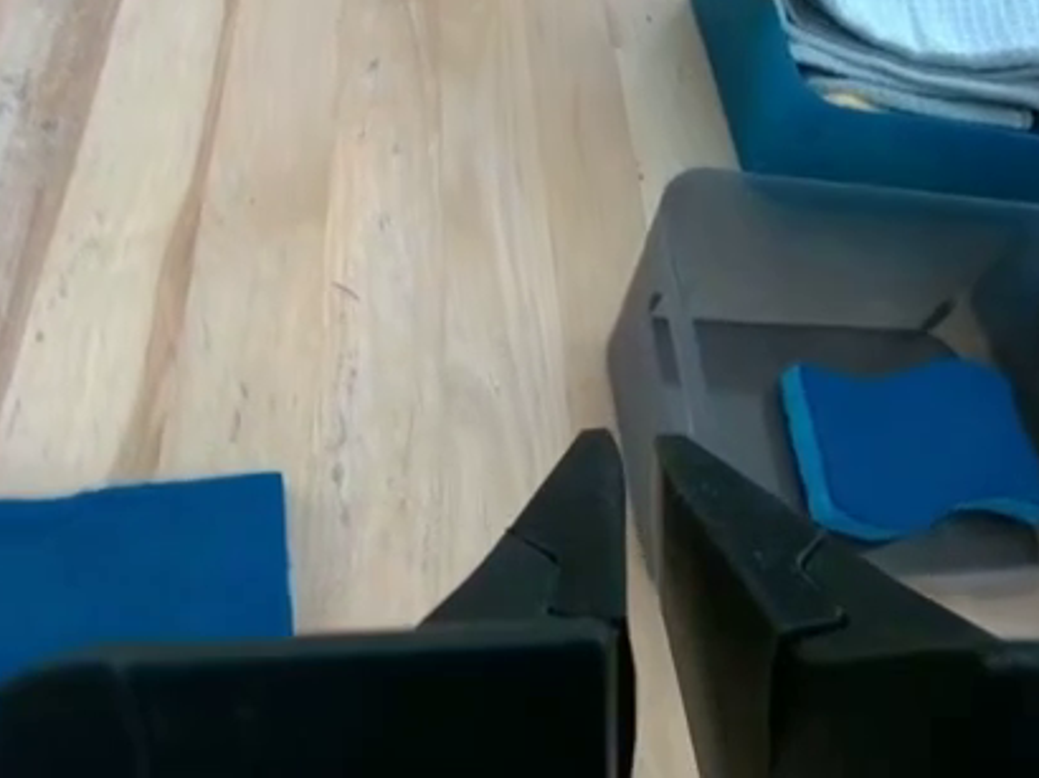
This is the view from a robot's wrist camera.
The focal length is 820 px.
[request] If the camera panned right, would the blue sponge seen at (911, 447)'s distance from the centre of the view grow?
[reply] No
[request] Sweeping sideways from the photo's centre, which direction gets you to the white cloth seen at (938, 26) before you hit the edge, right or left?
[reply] Right
